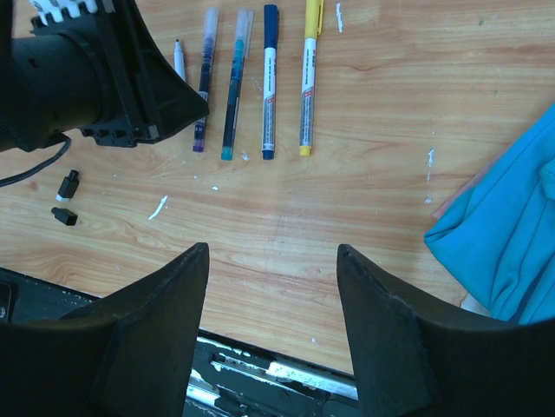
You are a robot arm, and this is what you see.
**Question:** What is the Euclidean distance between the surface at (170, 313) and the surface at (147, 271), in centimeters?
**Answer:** approximately 28.3 cm

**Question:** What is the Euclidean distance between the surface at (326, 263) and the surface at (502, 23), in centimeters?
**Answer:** approximately 21.9 cm

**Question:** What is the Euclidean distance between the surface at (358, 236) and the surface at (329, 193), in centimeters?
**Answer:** approximately 4.3 cm

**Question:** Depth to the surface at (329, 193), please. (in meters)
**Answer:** approximately 0.284 m

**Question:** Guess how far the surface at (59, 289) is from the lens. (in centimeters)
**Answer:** approximately 40.6 cm

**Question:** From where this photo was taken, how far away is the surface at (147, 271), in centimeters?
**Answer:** approximately 35.5 cm

